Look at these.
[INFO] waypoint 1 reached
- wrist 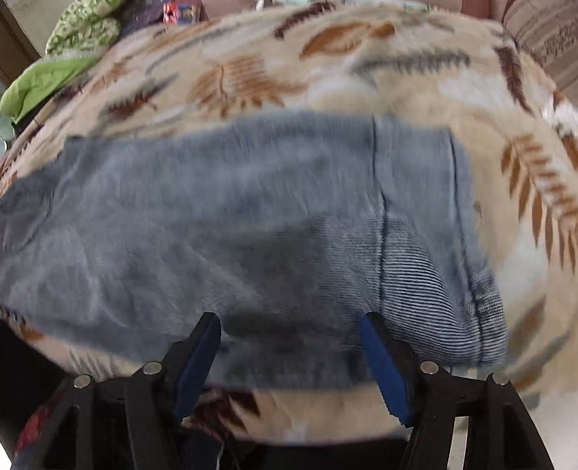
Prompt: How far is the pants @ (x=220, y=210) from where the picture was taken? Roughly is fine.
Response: about 16 centimetres

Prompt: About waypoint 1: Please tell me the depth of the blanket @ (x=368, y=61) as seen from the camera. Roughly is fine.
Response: about 21 centimetres

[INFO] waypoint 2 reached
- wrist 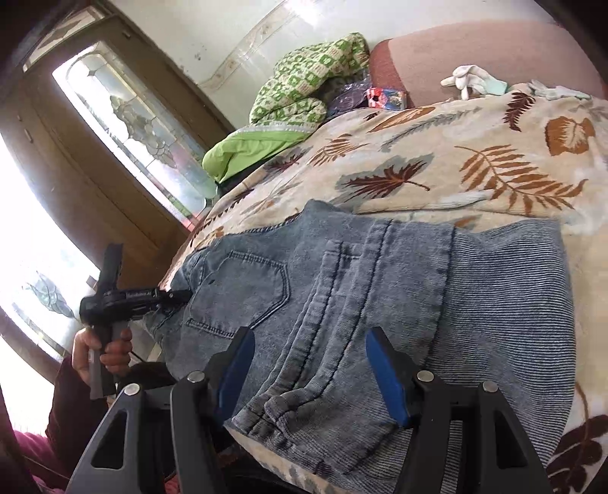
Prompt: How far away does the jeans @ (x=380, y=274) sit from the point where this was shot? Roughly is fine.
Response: about 16 centimetres

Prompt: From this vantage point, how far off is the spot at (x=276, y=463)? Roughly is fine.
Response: about 14 centimetres

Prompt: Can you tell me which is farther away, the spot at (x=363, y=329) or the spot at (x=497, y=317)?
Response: the spot at (x=363, y=329)

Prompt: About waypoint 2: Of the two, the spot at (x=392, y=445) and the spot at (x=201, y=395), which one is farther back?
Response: the spot at (x=392, y=445)

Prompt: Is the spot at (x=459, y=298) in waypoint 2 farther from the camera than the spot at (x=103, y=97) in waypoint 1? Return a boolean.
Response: false

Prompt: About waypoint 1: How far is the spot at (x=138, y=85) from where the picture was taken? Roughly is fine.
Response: about 32 centimetres

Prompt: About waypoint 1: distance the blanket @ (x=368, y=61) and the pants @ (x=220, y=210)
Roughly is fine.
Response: about 21 centimetres

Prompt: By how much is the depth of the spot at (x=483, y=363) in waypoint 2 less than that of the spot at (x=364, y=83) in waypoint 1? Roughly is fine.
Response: 9 centimetres

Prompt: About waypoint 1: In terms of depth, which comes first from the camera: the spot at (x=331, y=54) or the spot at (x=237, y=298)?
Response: the spot at (x=237, y=298)

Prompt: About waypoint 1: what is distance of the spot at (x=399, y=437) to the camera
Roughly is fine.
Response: about 11 centimetres

